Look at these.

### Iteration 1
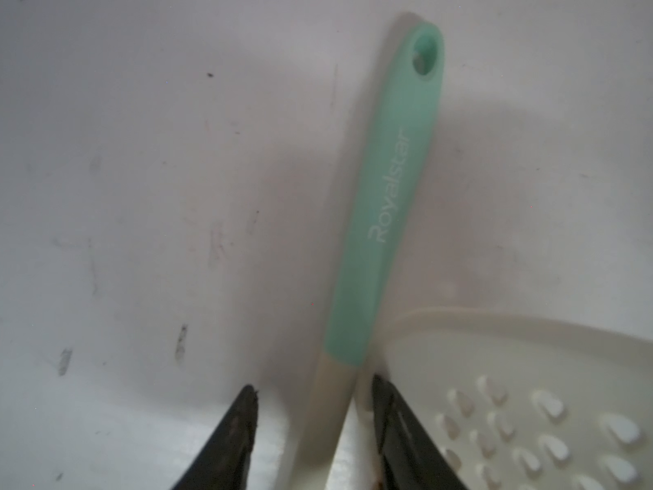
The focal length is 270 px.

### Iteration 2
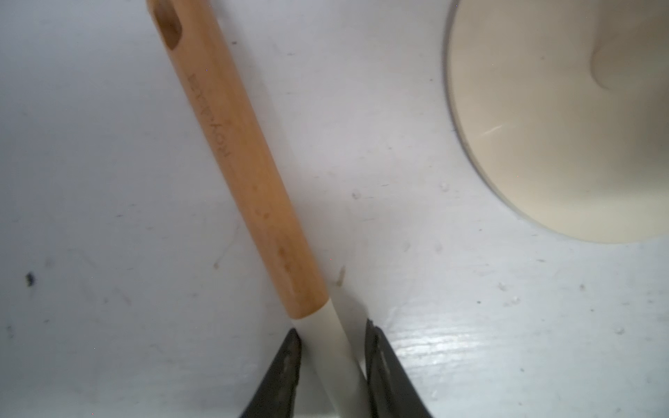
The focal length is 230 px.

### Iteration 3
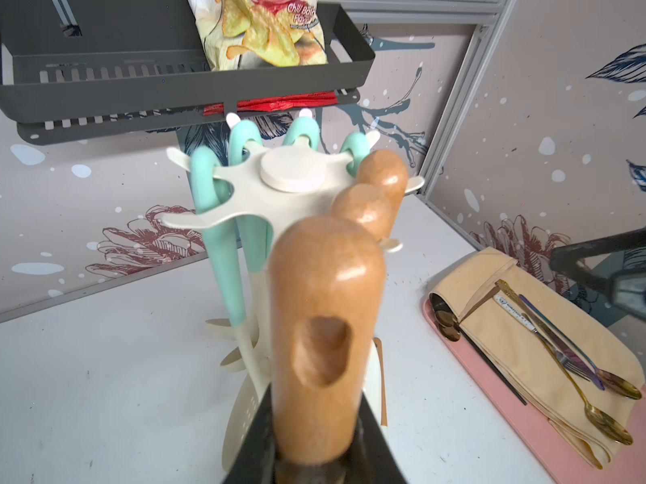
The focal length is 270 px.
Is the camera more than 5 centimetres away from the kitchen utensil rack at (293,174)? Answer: yes
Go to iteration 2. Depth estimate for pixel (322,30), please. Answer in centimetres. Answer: 10 centimetres
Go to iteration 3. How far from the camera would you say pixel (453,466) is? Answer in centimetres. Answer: 40 centimetres
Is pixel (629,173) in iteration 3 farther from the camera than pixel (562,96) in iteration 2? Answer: yes
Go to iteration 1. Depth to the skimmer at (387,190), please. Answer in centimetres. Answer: 9 centimetres
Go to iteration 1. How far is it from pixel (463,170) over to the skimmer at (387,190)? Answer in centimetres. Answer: 3 centimetres
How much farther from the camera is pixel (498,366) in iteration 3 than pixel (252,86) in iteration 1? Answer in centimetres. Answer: 40 centimetres
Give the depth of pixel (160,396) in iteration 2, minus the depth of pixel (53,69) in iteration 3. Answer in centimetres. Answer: -18 centimetres
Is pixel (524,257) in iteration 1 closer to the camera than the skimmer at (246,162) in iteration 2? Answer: no
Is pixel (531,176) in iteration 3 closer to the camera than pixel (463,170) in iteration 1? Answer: no
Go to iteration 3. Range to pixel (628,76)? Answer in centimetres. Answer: 46 centimetres
